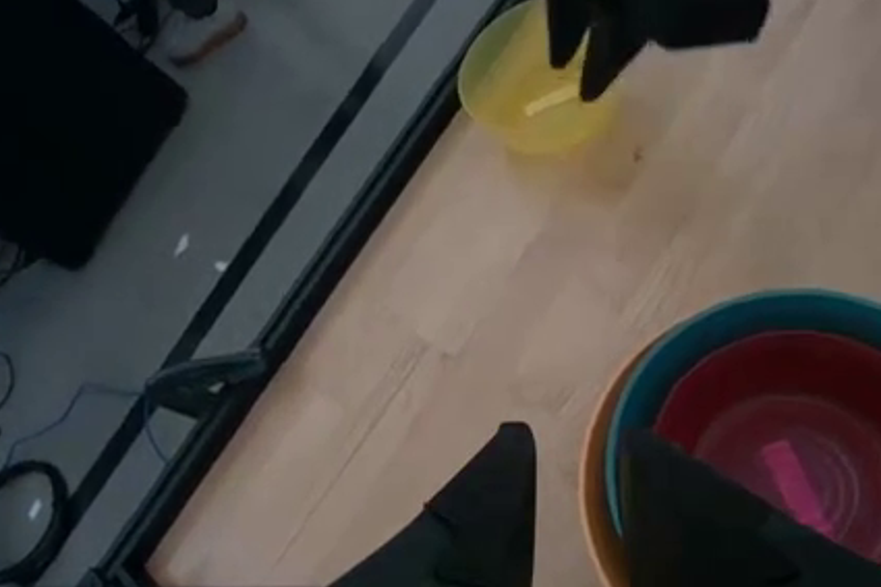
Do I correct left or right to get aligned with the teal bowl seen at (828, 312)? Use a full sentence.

In the photo, the teal bowl seen at (828, 312) is found to the right of the gripper.

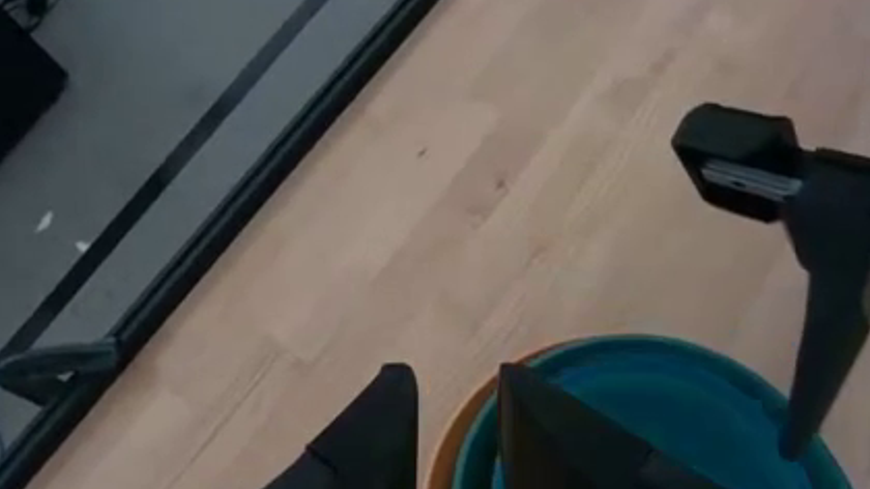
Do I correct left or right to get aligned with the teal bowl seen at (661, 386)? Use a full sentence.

In the photo, the teal bowl seen at (661, 386) is found to the right of the gripper.

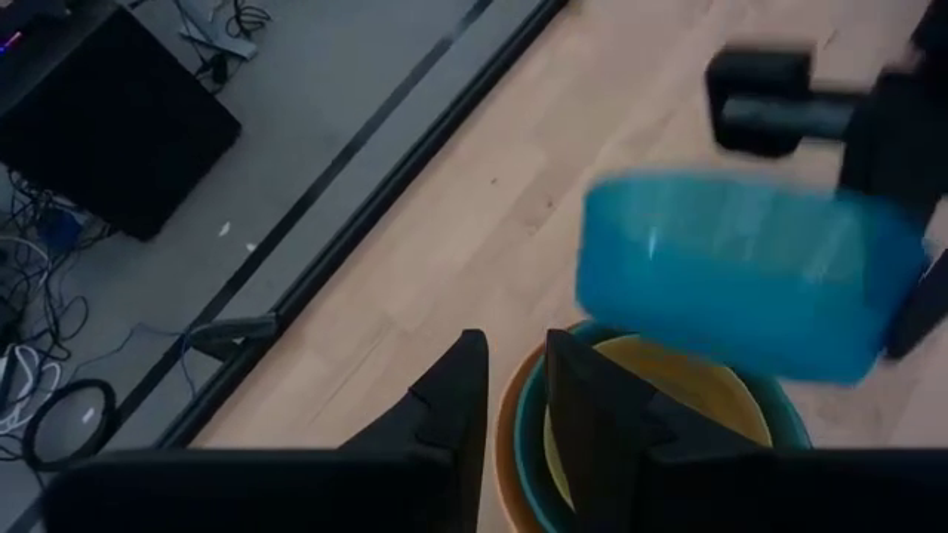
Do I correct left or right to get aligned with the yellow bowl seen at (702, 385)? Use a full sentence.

In the photo, the yellow bowl seen at (702, 385) is found to the right of the gripper.

